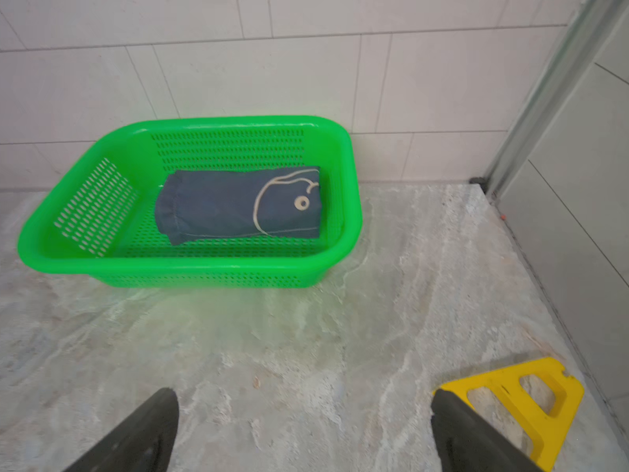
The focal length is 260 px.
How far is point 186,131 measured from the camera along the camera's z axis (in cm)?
42.0

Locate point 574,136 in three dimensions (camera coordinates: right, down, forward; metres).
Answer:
(0.331, -0.118, 0.351)

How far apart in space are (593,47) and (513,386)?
37.7 cm

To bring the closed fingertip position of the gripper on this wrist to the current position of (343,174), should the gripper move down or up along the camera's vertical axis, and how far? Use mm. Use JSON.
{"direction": "up", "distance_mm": 125}

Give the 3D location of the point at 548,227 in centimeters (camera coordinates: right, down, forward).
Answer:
(33.0, -1.0, 38.5)

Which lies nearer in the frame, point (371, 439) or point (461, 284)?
point (371, 439)

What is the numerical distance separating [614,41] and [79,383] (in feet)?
2.272

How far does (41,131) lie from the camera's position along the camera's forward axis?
0.439m

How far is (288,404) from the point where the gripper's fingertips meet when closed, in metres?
0.204

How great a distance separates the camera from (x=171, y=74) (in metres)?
0.386

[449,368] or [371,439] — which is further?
[449,368]

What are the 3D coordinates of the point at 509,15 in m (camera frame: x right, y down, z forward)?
(0.236, -0.248, 0.336)

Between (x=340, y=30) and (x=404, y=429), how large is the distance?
429 mm

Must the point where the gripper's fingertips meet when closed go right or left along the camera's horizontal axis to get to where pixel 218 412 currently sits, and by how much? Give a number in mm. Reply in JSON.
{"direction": "left", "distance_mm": 96}

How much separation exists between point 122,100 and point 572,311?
701mm

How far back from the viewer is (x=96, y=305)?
0.339 metres

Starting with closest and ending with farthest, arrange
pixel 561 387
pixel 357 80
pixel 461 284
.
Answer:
pixel 561 387 < pixel 461 284 < pixel 357 80

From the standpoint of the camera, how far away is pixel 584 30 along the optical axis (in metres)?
0.331

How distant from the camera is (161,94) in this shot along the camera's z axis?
1.330ft

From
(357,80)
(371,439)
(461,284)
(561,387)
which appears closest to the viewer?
(371,439)

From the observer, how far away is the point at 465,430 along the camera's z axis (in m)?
0.074

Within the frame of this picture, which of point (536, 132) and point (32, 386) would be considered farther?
point (536, 132)

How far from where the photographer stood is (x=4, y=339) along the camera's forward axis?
0.316 meters

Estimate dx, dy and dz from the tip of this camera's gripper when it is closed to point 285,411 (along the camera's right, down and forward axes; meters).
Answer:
(-0.027, 0.112, 0.168)

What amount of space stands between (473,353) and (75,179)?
0.524m

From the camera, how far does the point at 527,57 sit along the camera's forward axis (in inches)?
14.36

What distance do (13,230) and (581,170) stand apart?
0.850 meters
